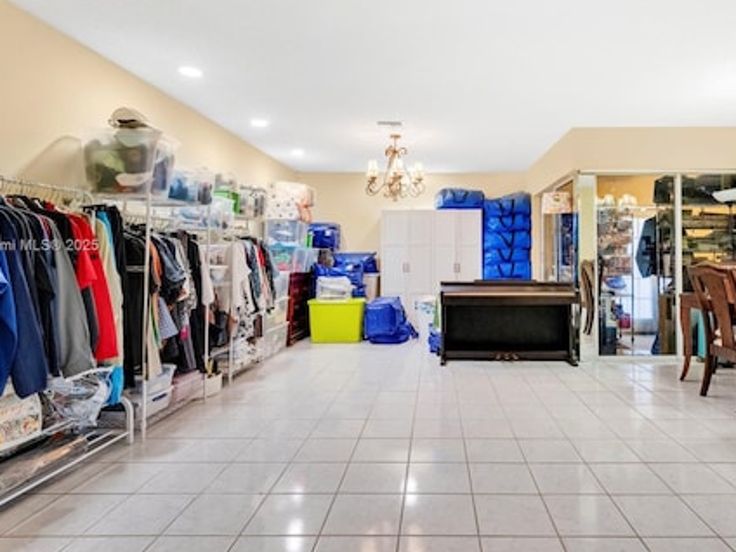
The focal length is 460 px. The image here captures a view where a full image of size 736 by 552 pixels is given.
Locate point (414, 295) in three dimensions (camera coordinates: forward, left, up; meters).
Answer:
(7.66, -0.81, -0.31)

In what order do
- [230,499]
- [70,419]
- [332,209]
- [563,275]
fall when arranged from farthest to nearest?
[332,209], [563,275], [70,419], [230,499]

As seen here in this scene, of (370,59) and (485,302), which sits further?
(485,302)

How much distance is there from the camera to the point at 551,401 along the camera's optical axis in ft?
12.0

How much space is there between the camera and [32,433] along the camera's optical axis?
8.55ft

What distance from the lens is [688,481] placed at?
7.45ft

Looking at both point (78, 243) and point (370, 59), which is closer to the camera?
point (78, 243)

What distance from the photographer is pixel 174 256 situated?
3.57m

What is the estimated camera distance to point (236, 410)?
378 centimetres

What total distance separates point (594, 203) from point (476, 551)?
4286 millimetres

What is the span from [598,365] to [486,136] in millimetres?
2968

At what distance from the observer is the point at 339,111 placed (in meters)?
4.70

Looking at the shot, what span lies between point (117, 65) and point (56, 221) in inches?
70.6

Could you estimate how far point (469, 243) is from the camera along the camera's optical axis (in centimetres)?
750

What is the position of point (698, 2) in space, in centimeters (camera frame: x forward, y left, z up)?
(237, -194, 160)

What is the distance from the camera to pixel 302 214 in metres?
6.23

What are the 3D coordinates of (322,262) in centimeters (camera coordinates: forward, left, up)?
(743, 66, 23)

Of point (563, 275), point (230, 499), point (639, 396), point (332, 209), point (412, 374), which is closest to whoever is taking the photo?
point (230, 499)

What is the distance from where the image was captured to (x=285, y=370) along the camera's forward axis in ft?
16.5

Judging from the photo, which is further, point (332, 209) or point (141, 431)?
point (332, 209)

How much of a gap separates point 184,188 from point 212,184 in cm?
35

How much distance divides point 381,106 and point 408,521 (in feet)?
11.9

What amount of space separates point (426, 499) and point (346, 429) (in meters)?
1.05
